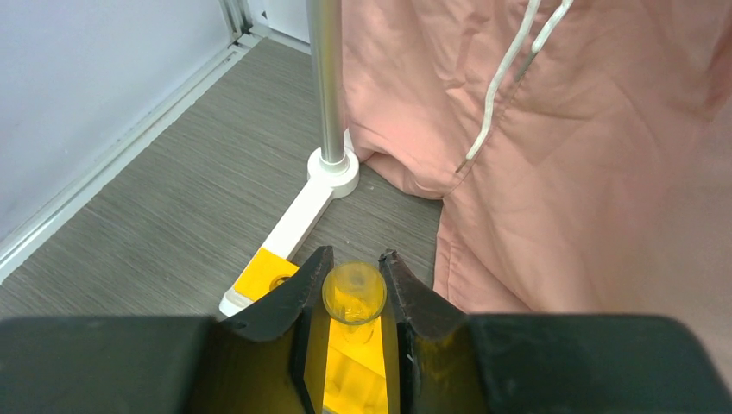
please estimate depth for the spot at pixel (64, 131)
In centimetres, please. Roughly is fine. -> Looks like 44 centimetres.
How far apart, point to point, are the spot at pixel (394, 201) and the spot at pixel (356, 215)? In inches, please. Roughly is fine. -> It comes to 2 inches.
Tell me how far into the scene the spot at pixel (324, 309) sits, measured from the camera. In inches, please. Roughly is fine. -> 5 inches or so.
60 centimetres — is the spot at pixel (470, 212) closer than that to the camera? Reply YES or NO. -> YES
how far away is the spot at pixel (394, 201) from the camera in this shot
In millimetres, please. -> I'd say 421 millimetres.
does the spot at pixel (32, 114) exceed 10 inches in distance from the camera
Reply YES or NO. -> YES
